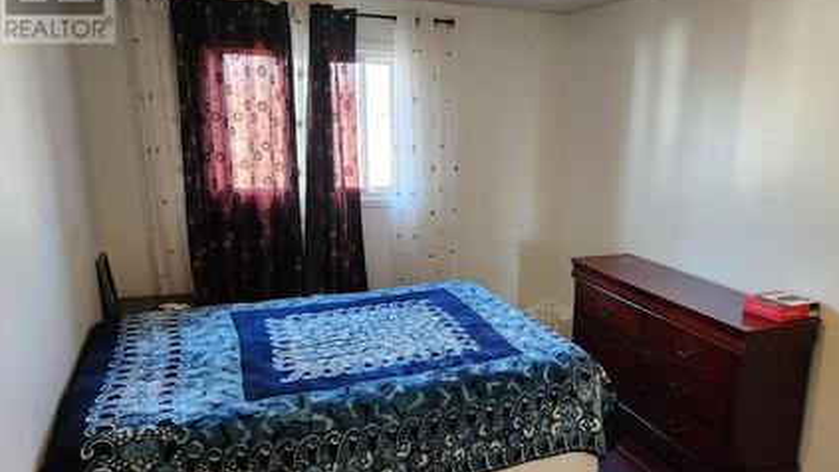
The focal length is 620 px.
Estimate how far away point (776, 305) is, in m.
2.623
